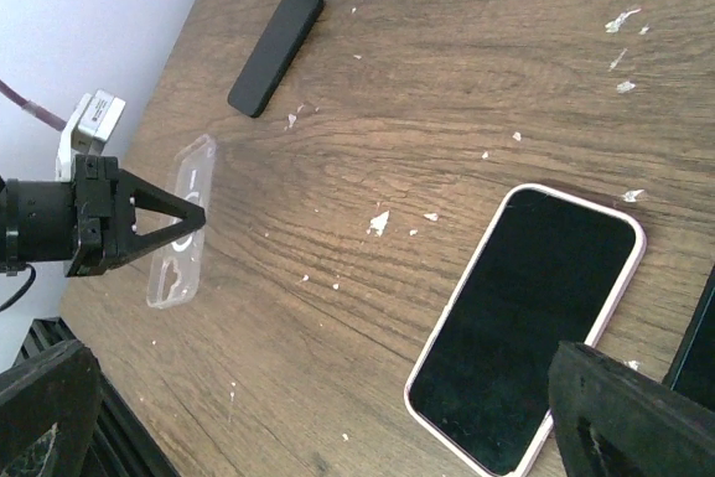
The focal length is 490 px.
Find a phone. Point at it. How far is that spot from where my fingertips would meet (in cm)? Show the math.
Where the fingertips would meet: pixel (324, 371), depth ~ 9.5 cm
Phone: pixel (557, 258), depth ~ 25.5 cm
Ahead = object depth - fingertip depth = 25.5 - 9.5 = 16.0 cm
Right of the fingertips ~ 12.6 cm
Down from the fingertips ~ -0.2 cm
Straight-line distance = sqrt(ahead**2 + right**2 + down**2) = sqrt(16.0**2 + 12.6**2 + (-0.2)**2) = 20.4 cm
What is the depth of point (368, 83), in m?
0.417
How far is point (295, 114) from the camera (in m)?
0.472
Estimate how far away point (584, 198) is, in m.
0.267
